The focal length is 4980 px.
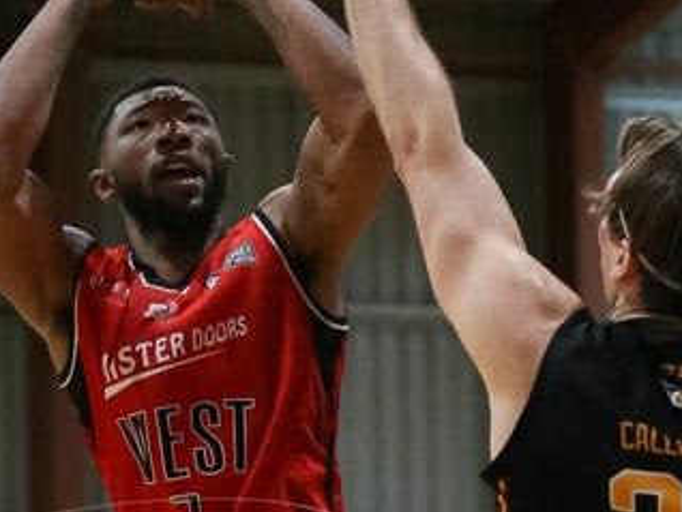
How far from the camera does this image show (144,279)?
1274 centimetres

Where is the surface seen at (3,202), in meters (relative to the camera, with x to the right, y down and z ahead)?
(-0.83, -0.13, 12.29)

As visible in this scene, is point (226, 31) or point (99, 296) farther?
point (226, 31)

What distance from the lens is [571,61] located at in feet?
121

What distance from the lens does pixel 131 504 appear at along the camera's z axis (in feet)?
40.5

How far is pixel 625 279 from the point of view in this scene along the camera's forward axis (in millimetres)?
7752

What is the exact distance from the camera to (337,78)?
1194 centimetres

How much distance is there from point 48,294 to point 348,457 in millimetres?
23438

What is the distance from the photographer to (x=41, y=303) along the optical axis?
12.8 metres

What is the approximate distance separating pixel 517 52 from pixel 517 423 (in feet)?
99.9

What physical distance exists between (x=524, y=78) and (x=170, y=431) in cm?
2553

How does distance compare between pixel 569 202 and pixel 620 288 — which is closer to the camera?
pixel 620 288

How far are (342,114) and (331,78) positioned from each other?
100mm

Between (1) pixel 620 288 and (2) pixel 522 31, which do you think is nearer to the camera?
(1) pixel 620 288

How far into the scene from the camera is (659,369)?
7.56 metres

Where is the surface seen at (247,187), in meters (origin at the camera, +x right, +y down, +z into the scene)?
(-0.68, -0.50, 36.31)

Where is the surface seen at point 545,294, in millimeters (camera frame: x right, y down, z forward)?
(309, 58, 7504)

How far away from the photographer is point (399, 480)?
119ft

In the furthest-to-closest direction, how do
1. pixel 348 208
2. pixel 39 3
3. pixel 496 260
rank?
pixel 39 3 > pixel 348 208 > pixel 496 260

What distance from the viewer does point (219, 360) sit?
12.3m

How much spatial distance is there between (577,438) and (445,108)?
0.69 meters

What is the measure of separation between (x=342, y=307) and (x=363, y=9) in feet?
15.0

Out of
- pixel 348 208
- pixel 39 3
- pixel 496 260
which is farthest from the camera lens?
pixel 39 3
